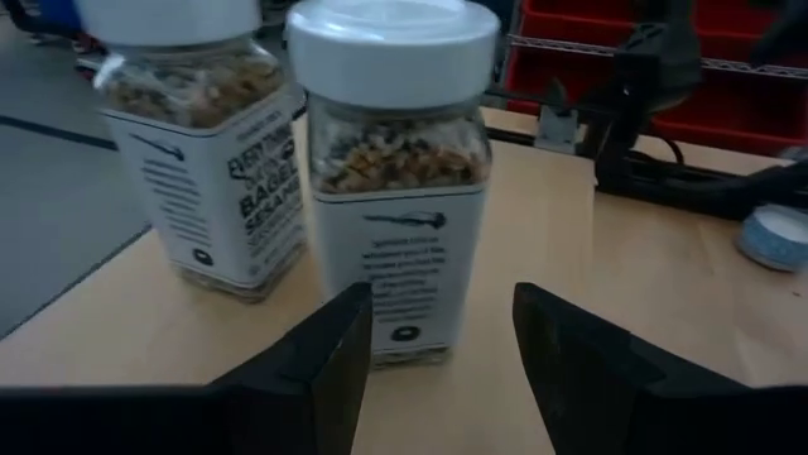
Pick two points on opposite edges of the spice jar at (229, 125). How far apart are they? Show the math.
Physical size ≈ 5.7 cm
Endpoints: (128, 167), (295, 99)
Apparent size = √((295 − 128)² + (167 − 99)²) = 180 px
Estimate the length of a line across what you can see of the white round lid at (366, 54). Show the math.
Physical size ≈ 4.3 cm
Endpoints: (291, 54), (494, 54)
Apparent size = 494 − 291 = 203 px
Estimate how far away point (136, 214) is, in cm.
167.7
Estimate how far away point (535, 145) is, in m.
0.53
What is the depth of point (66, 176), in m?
1.86
